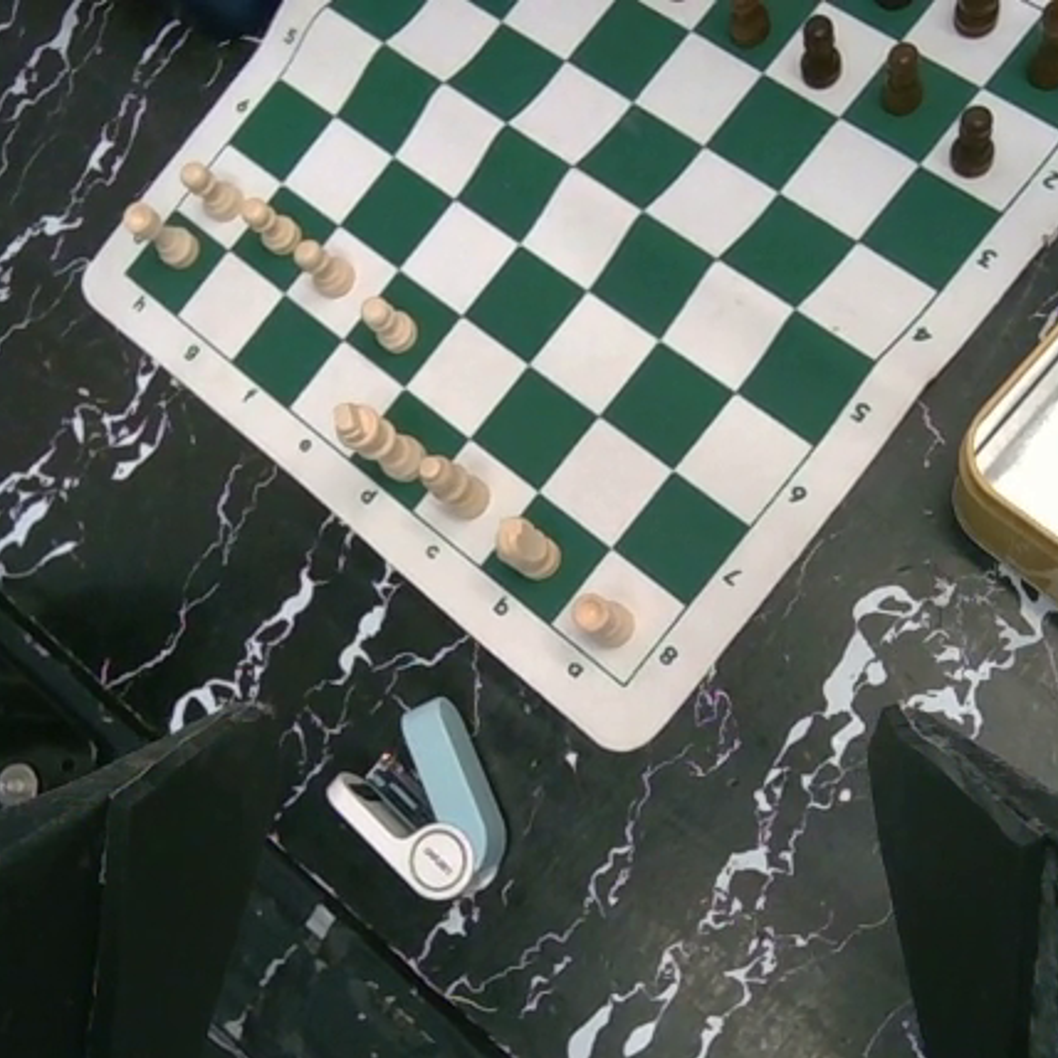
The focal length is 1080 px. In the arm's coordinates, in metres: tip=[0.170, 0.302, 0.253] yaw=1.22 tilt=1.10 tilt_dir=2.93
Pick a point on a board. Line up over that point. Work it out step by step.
Board: at (688, 253)
Spot straight below the gripper: (773, 790)
Offset right in the image ≈ -0.023 m
Offset up in the image ≈ 0.203 m
Image right, in the arm's axes = (cos(yaw), sin(yaw)) = (cos(1.22), sin(1.22)) = (0.344, 0.939)
Image up, in the arm's axes = (-sin(yaw), cos(yaw)) = (-0.939, 0.344)
Move = offset right × image right + offset up × image up = -0.023 × (0.344, 0.939) + 0.203 × (-0.939, 0.344) = (-0.199, 0.048) m
Target = tip + move = (0.170, 0.302) + (-0.199, 0.048) = (-0.029, 0.350) m
Distance to move = √((-0.199)² + 0.048²) = 0.205 m
Lined up to begin with (within 0.02 m)? 0.205 ≥ 0.02, so no
